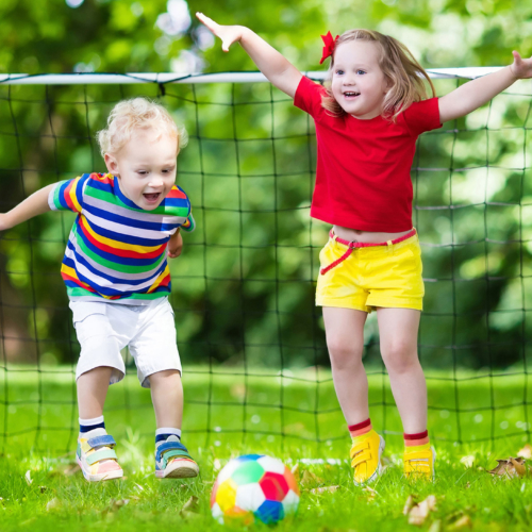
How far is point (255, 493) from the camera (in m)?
4.55
